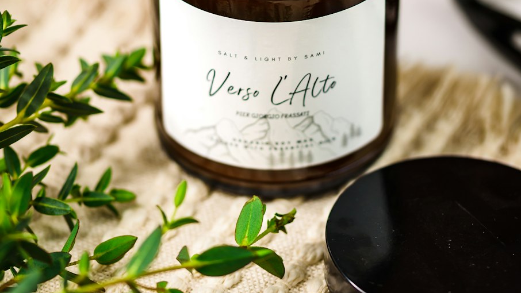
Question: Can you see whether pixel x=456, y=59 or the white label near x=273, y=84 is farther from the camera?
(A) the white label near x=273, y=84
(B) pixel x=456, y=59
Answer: B

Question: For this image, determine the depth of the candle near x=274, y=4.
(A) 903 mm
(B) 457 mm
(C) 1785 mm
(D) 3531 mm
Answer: B

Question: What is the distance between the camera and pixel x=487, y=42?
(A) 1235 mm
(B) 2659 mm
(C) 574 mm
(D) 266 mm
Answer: C

